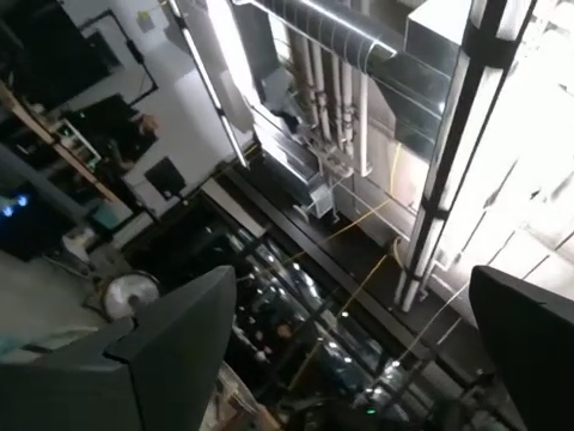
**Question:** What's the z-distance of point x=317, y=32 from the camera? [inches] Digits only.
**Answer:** 96.4

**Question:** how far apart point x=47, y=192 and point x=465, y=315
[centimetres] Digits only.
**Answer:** 445.1

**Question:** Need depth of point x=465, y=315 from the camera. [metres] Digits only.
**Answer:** 4.367

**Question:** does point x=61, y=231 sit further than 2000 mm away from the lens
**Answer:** yes

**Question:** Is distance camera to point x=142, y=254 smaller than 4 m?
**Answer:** no

